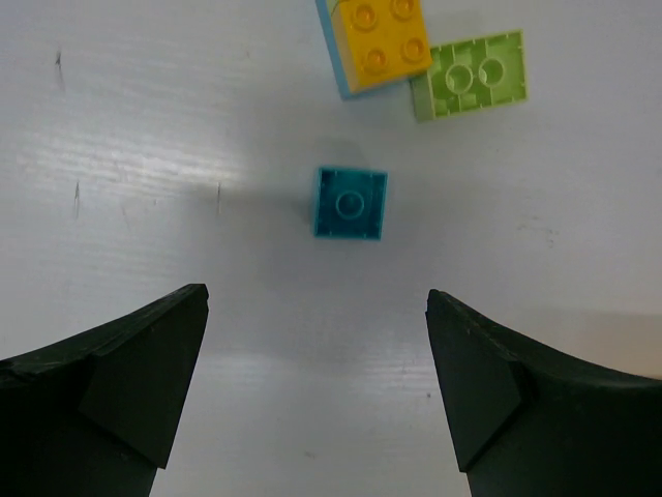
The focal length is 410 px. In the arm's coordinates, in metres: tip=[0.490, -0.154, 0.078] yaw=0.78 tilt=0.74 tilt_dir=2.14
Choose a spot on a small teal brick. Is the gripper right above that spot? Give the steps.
Small teal brick: at (350, 194)
Going straight down, the gripper lands at: (297, 264)
Error right in the image ~ 0.022 m
Error up in the image ~ 0.036 m
Image right, in the arm's axes = (cos(yaw), sin(yaw)) = (cos(0.78), sin(0.78)) = (0.711, 0.703)
Image up, in the arm's axes = (-sin(yaw), cos(yaw)) = (-0.703, 0.711)
Move = error right * image right + error up * image up = 0.022 * (0.711, 0.703) + 0.036 * (-0.703, 0.711) = (-0.010, 0.041) m
New position = tip + move = (0.490, -0.154) + (-0.010, 0.041) = (0.480, -0.113) m
Distance to move = sqrt((-0.010)**2 + 0.041**2) = 0.042 m
Lined up (within 0.02 m)? 0.042 >= 0.02, so no
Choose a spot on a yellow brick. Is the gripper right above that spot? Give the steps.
Yellow brick: at (380, 33)
Going straight down, the gripper lands at: (297, 264)
Error right in the image ~ 0.028 m
Error up in the image ~ 0.098 m
Image right, in the arm's axes = (cos(yaw), sin(yaw)) = (cos(0.78), sin(0.78)) = (0.711, 0.703)
Image up, in the arm's axes = (-sin(yaw), cos(yaw)) = (-0.703, 0.711)
Move = error right * image right + error up * image up = 0.028 * (0.711, 0.703) + 0.098 * (-0.703, 0.711) = (-0.049, 0.089) m
New position = tip + move = (0.490, -0.154) + (-0.049, 0.089) = (0.441, -0.065) m
Distance to move = sqrt((-0.049)**2 + 0.089**2) = 0.102 m
Lined up (within 0.02 m)? 0.102 >= 0.02, so no
